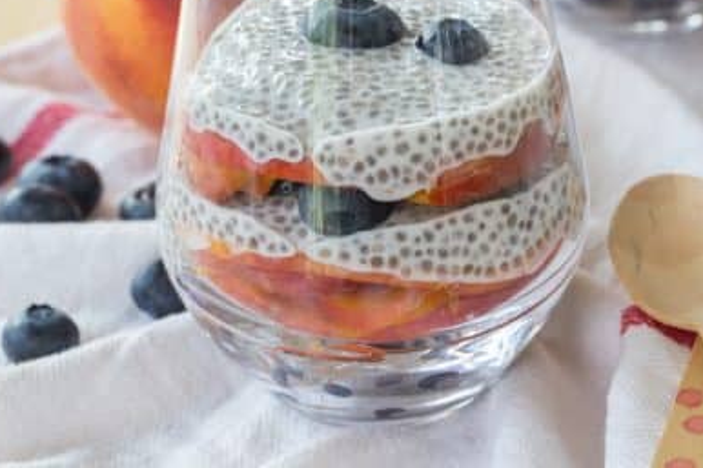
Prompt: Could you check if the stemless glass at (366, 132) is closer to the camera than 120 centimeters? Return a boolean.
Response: true

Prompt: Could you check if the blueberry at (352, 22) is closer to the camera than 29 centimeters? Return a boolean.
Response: false

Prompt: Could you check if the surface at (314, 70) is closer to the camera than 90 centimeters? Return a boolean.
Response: true

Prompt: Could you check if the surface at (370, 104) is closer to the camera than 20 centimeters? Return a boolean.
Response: false

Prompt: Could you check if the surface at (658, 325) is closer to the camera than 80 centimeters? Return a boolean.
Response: true

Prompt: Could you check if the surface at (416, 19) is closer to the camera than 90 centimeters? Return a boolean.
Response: true

